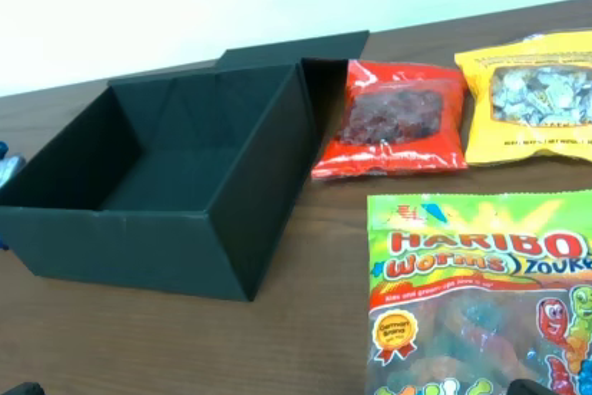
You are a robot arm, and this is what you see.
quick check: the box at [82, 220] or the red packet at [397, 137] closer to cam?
box
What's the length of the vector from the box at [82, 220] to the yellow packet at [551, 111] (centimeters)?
32.4
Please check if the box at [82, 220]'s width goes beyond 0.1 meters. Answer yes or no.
Yes.
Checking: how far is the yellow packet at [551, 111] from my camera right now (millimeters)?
323
